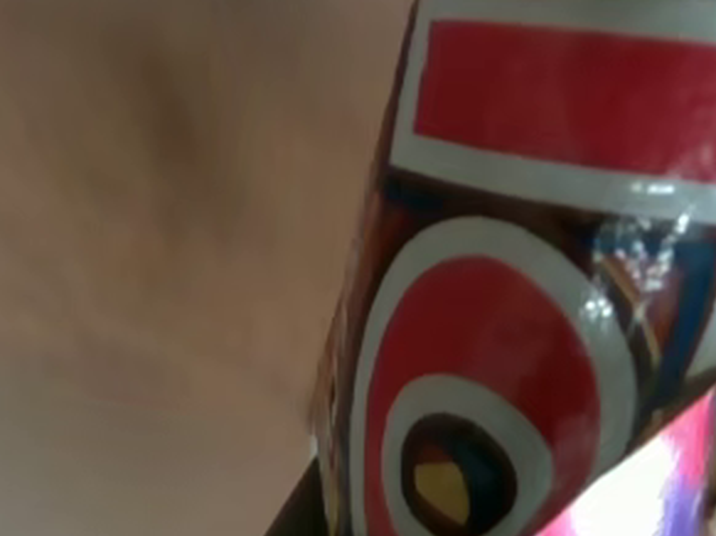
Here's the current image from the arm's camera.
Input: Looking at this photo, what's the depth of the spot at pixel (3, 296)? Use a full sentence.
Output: Looking through the camera, the spot at pixel (3, 296) is about 354 millimetres away.
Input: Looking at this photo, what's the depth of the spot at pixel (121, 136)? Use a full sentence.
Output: Looking through the camera, the spot at pixel (121, 136) is about 381 millimetres away.
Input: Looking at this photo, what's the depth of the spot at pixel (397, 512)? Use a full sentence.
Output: Looking through the camera, the spot at pixel (397, 512) is about 69 millimetres away.
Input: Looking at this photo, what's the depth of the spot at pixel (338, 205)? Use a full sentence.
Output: Looking through the camera, the spot at pixel (338, 205) is about 418 millimetres away.
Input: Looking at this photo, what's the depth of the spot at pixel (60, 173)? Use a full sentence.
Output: Looking through the camera, the spot at pixel (60, 173) is about 368 millimetres away.
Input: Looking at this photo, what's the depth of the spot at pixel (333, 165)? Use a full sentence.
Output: Looking through the camera, the spot at pixel (333, 165) is about 419 millimetres away.
